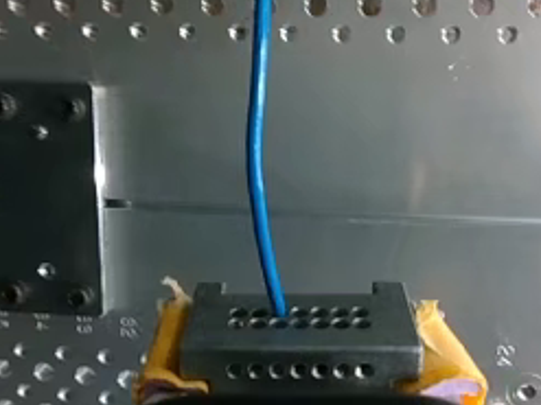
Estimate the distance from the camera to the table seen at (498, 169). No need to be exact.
roughly 25 centimeters
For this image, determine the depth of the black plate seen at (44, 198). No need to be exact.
roughly 28 centimeters
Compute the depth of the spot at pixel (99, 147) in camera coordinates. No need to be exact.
roughly 27 centimeters
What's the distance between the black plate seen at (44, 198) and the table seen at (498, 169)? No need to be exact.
roughly 19 centimeters
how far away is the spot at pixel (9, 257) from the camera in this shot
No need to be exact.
roughly 29 centimeters
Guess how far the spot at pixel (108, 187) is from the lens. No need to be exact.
roughly 28 centimeters
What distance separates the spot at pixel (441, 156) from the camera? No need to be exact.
roughly 25 centimeters
